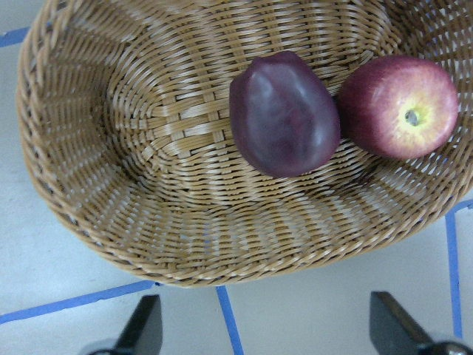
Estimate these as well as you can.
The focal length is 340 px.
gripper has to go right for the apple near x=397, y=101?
yes
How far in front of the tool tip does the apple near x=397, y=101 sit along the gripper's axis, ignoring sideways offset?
approximately 0.084 m
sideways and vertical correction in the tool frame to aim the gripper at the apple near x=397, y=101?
right: 0.096 m / up: 0.100 m
